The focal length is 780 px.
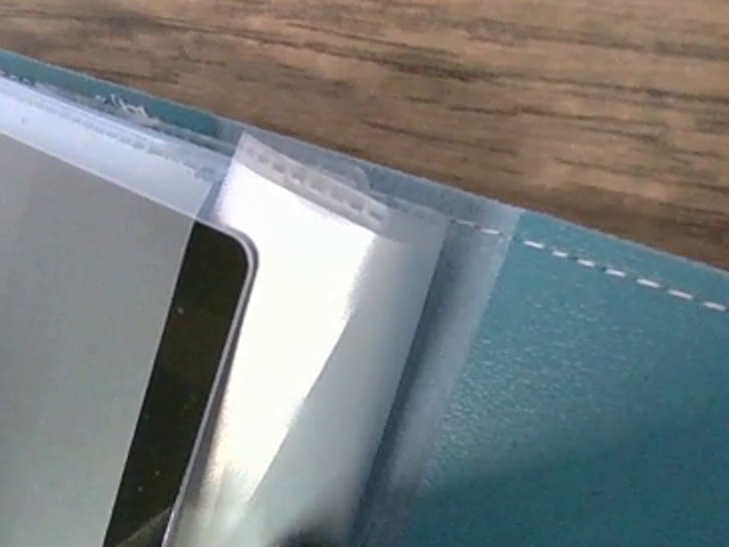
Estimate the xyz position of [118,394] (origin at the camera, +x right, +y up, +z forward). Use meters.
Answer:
(-0.027, -0.013, 0.084)

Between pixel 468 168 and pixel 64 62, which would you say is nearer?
pixel 468 168

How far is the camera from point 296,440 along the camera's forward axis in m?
0.079

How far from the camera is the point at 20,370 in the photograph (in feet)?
0.298

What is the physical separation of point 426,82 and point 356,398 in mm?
40

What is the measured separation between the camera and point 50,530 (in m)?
0.089

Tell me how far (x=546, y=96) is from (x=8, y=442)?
2.98 inches

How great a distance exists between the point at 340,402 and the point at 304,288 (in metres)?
0.012

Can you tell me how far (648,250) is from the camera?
77mm

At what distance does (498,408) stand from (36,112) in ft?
0.208

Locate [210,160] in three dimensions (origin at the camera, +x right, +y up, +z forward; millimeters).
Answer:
(-16, 12, 81)

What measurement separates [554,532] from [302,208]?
1.60 inches

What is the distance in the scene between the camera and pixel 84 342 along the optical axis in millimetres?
86

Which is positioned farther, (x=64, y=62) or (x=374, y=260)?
(x=64, y=62)

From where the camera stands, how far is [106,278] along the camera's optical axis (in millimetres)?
85

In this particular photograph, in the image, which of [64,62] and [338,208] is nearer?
[338,208]

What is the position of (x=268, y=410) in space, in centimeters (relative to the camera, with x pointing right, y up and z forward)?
(-1.0, -1.4, 7.8)

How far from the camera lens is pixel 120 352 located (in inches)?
3.29

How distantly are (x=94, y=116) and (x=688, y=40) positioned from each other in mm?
64

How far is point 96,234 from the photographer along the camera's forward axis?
86 mm

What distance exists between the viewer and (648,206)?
84mm
